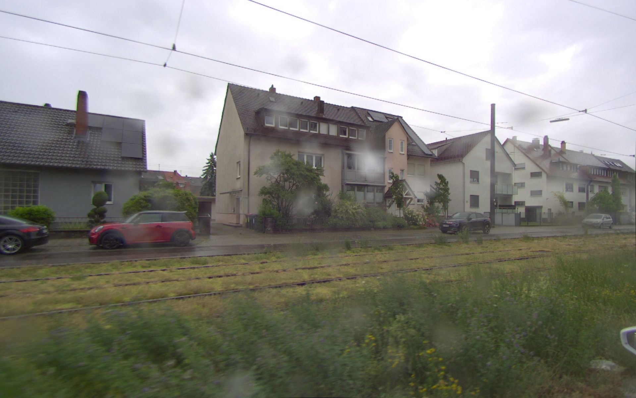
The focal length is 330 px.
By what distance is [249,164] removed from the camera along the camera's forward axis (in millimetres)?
24584

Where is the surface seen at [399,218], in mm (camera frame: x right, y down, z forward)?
(6430, 1293, 26372)

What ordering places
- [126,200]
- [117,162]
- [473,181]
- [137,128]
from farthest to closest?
[473,181] → [137,128] → [117,162] → [126,200]

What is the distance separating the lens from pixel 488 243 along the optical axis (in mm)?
14160

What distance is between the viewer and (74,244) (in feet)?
40.2

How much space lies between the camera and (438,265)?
866 centimetres

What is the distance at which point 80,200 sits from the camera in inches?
763

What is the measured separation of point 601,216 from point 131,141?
44.1 m

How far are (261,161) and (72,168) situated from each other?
38.5 feet

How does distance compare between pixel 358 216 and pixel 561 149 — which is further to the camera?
pixel 561 149

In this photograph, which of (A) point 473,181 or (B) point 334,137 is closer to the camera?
(B) point 334,137

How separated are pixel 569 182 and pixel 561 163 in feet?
10.0

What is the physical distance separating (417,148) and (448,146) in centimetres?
1077

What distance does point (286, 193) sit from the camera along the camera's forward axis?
2102cm

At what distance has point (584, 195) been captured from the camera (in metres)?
51.2

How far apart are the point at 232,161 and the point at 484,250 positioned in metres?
20.4

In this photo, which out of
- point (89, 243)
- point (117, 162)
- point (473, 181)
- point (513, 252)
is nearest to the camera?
point (513, 252)

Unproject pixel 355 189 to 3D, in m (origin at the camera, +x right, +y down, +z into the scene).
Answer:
(3.07, -1.04, 28.79)

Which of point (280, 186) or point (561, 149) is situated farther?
point (561, 149)

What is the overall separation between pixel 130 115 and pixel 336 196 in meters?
17.2

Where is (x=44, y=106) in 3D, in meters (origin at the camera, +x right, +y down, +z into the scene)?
(-18.58, -6.15, 21.95)

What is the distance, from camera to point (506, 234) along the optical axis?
1756cm

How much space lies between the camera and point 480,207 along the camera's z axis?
39391 mm
